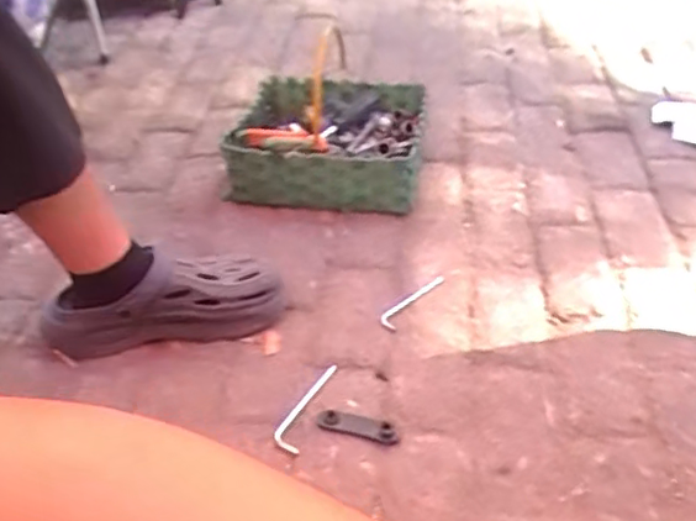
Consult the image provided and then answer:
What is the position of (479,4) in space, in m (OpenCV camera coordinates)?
(0.366, -0.714, 2.054)

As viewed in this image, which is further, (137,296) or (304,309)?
(304,309)

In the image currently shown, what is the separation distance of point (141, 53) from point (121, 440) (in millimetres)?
1766

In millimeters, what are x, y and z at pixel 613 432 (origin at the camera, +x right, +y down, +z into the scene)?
(303, 196, 843)

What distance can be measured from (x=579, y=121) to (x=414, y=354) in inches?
28.95

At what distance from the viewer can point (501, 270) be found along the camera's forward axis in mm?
1072

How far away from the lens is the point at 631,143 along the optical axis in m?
1.37

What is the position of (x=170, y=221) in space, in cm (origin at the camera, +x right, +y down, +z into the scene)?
(-29.2, -6.4, 122.2)

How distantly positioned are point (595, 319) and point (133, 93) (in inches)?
43.86

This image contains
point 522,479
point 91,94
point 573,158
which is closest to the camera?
point 522,479

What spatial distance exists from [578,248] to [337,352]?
1.376 ft

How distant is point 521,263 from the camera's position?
3.599ft

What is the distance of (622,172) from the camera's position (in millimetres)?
1281

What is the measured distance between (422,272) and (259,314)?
255 mm

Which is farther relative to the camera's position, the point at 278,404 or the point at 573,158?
the point at 573,158

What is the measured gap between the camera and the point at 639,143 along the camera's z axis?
1360mm

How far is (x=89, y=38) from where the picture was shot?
183.2cm

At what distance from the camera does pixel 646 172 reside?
4.196ft

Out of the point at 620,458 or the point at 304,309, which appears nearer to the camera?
the point at 620,458

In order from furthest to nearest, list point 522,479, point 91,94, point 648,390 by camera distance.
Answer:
1. point 91,94
2. point 648,390
3. point 522,479

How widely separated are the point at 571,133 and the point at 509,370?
0.66 metres

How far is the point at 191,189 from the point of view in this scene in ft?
4.35

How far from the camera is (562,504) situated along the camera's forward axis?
77.9cm
